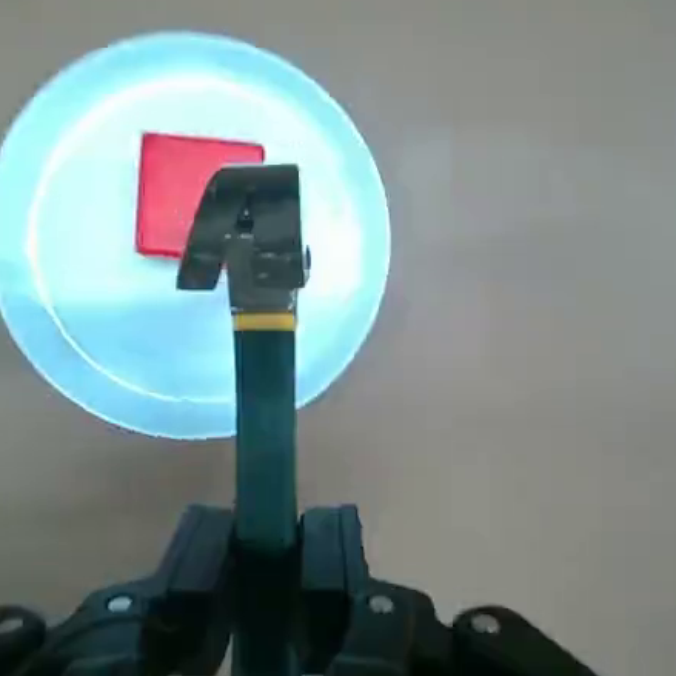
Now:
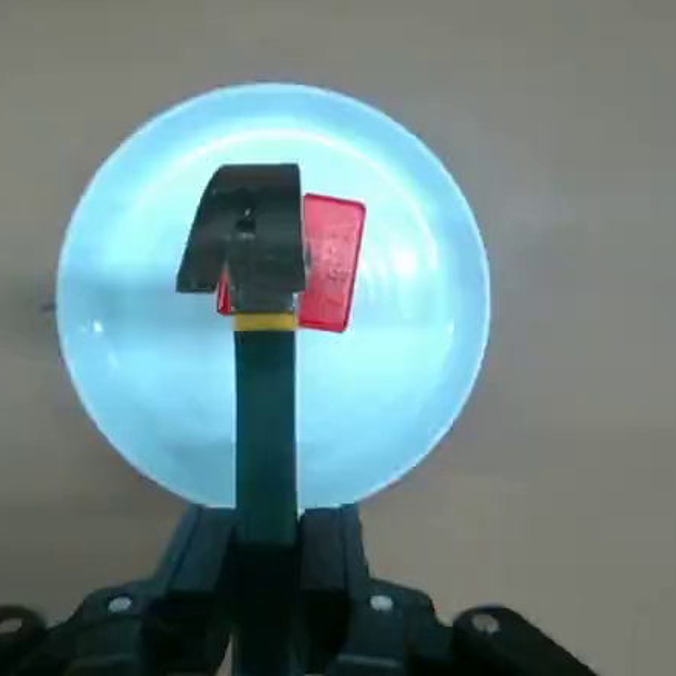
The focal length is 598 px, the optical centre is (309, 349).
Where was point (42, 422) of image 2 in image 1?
out of view
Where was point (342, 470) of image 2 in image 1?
hidden
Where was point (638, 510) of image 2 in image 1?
[543, 431]
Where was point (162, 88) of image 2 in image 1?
[79, 44]
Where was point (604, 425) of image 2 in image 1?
[508, 353]
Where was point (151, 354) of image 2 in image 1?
[78, 298]
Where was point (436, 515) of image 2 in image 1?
[357, 443]
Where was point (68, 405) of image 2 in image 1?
[0, 351]
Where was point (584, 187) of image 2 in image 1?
[478, 132]
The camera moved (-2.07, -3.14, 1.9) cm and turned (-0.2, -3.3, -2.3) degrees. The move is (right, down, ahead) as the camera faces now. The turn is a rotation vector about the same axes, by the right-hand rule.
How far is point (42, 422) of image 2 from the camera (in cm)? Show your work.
Match in image 1: out of view, so can't triangulate
Estimated depth ≈ 27.4 cm
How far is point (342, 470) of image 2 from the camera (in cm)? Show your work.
Match in image 1: hidden, so can't triangulate
Estimated depth ≈ 27.2 cm
